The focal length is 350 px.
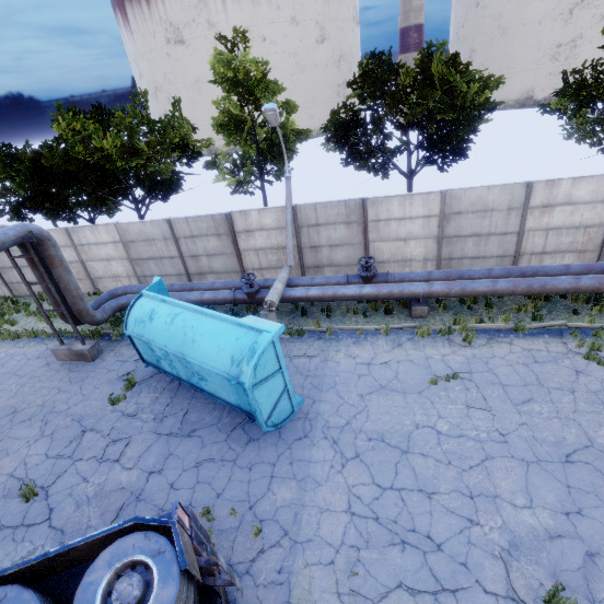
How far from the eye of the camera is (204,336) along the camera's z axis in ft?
29.8

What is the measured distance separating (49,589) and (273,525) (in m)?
3.86

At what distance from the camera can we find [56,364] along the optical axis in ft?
43.9

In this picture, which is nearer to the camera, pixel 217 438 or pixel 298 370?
pixel 217 438

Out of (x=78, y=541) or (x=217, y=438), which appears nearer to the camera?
(x=78, y=541)

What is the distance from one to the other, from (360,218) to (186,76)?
72.6 metres

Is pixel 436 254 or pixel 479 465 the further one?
pixel 436 254

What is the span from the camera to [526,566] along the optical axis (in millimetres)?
6040

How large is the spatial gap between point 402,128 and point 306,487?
47.7ft

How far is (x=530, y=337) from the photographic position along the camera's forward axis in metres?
11.2

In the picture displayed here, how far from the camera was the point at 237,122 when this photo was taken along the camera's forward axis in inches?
735

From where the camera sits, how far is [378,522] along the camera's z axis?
6.95 meters

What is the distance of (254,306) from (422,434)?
894cm

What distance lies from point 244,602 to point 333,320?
29.8ft

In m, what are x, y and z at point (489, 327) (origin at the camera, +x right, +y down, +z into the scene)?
(6.25, 0.88, 11.84)

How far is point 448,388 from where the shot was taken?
9.77 metres

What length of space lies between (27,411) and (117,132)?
43.3ft

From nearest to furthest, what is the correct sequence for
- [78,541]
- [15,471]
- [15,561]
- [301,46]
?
[78,541] < [15,561] < [15,471] < [301,46]

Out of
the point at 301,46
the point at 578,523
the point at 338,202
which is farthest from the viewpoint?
the point at 301,46

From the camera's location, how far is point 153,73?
72.6m

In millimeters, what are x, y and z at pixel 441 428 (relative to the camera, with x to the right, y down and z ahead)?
(3442, 3142, 8686)

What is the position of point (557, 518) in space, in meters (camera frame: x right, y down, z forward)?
(4.81, 4.09, 6.64)

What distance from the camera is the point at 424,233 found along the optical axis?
47.1ft
